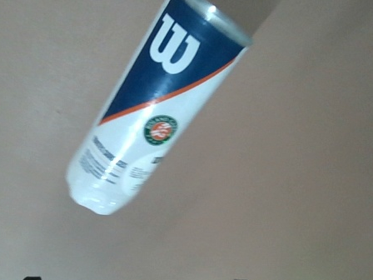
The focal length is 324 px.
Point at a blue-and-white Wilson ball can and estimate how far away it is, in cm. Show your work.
Location: (148, 114)
Edge pixels: (117, 85), (183, 130)
Apparent span = sqrt((183 - 117)^2 + (130 - 85)^2) = 80 px
True span: about 6.6 cm
Distance = focal length * true span / apparent span = 324 * 6.6 / 80 = 26.7 cm
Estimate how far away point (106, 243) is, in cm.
44.3
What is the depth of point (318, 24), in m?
0.276
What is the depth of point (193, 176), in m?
0.372
